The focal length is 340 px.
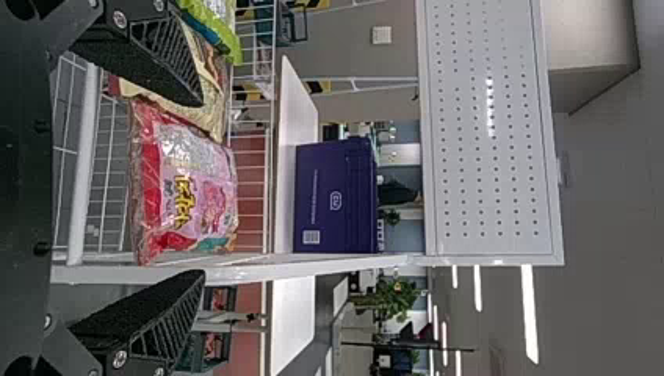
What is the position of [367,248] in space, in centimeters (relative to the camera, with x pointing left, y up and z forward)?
(-11.5, -23.6, 130.0)

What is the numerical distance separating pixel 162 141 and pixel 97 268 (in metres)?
0.143

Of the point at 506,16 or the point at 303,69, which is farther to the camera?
the point at 303,69

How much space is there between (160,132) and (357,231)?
101.9 cm

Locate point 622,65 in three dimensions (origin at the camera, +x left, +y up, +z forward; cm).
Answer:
(-172.1, 73.3, 203.3)

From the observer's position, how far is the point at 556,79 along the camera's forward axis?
222.7 cm

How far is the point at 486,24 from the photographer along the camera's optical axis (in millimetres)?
540

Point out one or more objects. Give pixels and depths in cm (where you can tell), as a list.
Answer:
- pink bag (184, 193): 38.7 cm
- cream bag (209, 102)

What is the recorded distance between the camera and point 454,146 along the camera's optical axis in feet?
1.699

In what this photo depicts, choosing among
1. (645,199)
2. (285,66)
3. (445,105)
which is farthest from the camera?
(645,199)

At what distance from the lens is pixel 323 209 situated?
1390 millimetres

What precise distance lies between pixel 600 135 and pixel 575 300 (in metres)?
1.315

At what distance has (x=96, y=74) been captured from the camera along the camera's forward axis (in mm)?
327

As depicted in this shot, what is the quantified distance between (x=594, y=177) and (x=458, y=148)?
2602mm

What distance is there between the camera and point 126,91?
0.340 meters

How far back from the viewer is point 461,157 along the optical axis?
51.4cm

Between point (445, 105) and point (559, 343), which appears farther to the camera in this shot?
point (559, 343)

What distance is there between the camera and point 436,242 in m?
0.505
